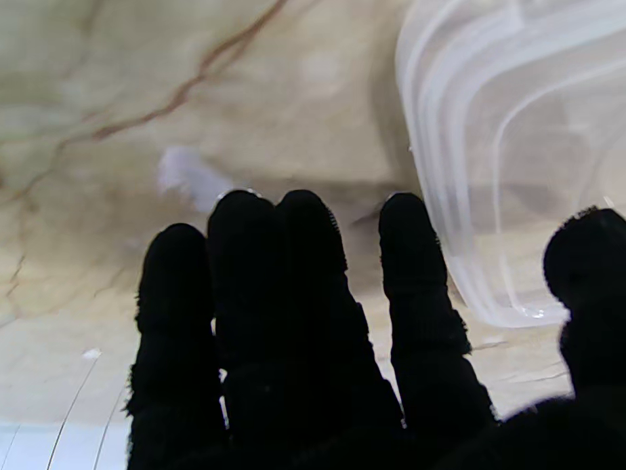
Identify the one closer to the camera: the surface at (x=616, y=264) or the surface at (x=167, y=163). Answer in a sentence.
Answer:
Looking at the surface at (x=616, y=264) and the surface at (x=167, y=163), what sits nearer the lens is the surface at (x=616, y=264).
The surface at (x=221, y=138) or the surface at (x=116, y=17), farther from camera? Answer in a sentence.
Answer:
Looking at the surface at (x=221, y=138) and the surface at (x=116, y=17), the one further back is the surface at (x=221, y=138).
The surface at (x=10, y=245) closer than 0.28 m to the lens? Write 1 for yes and 0 for no.
Answer:
1
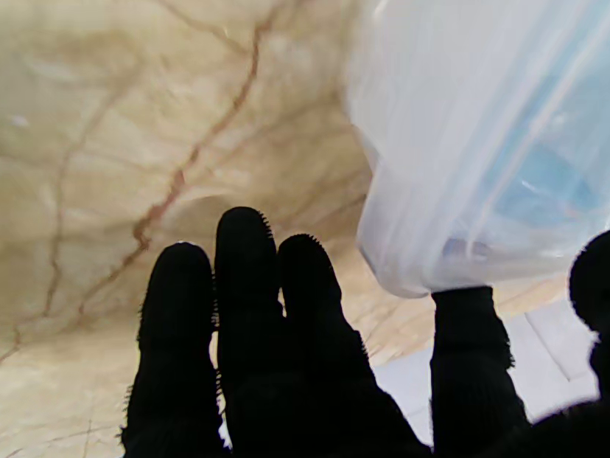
Identify the one closer to the camera: the surface at (x=48, y=200) or the surface at (x=29, y=290). Answer in a sentence.
Answer:
Looking at the surface at (x=48, y=200) and the surface at (x=29, y=290), what sits nearer the lens is the surface at (x=48, y=200).
The surface at (x=368, y=26) or the surface at (x=407, y=316), farther from camera? Answer in a sentence.
Answer:
Looking at the surface at (x=368, y=26) and the surface at (x=407, y=316), the one further back is the surface at (x=407, y=316).
The surface at (x=172, y=278) closer than 0.2 m to the lens? Write 1 for yes and 0 for no.
Answer:
1
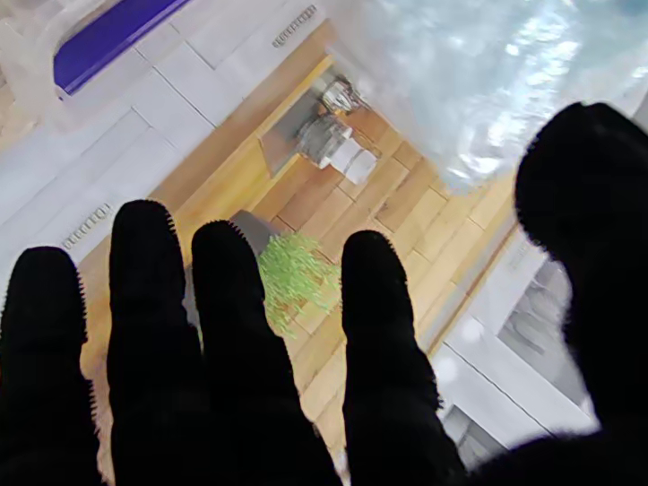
Identify the one closer to the camera: the surface at (x=70, y=143) or the surface at (x=283, y=35). Answer in a sentence.
Answer:
Looking at the surface at (x=70, y=143) and the surface at (x=283, y=35), what sits nearer the lens is the surface at (x=70, y=143).
The surface at (x=289, y=224) closer than 0.3 m to the lens? Write 1 for yes and 0 for no.
Answer:
0
